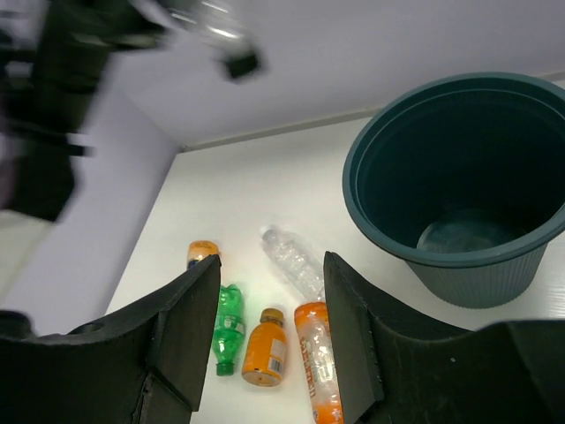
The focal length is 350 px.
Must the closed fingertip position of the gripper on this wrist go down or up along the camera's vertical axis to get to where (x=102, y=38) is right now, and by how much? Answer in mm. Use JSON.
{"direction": "up", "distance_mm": 132}

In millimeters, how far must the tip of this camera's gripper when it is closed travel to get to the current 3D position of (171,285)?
53

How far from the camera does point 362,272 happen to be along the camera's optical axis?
593mm

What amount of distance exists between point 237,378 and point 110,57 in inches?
21.15

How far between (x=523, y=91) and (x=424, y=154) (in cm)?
13.3

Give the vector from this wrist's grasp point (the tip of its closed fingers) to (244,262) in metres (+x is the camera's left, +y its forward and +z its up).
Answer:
(0.079, 0.587, -0.082)

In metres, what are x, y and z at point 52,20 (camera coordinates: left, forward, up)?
(0.160, 0.238, 0.133)

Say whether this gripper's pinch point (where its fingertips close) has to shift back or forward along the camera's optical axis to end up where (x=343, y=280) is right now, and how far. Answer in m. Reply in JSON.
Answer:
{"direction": "back", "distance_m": 0.042}

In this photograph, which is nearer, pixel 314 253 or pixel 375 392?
pixel 375 392

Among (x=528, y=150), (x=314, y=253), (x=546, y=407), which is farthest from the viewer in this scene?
(x=314, y=253)

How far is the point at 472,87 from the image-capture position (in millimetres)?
381

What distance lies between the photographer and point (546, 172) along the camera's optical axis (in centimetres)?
37.6

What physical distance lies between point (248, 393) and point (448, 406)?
61.4cm

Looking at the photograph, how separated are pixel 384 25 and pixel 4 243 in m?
0.646

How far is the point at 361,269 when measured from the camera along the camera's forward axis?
59.7cm

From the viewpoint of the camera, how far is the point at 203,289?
114 millimetres

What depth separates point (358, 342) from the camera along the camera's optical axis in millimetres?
78

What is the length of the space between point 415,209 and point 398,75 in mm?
333

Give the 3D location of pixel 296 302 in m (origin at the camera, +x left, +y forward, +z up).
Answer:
(-0.021, 0.628, -0.158)

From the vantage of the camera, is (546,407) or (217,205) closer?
(546,407)

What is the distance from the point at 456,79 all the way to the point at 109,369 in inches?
17.05

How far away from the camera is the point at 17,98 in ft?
0.899

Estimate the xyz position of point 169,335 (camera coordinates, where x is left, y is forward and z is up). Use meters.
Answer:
(0.027, 0.082, -0.028)

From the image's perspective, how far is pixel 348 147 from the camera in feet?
2.466

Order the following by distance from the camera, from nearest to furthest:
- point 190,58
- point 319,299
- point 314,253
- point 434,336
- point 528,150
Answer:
point 434,336 → point 528,150 → point 319,299 → point 314,253 → point 190,58

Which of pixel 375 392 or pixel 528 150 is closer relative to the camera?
pixel 375 392

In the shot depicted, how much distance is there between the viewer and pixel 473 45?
61.3 cm
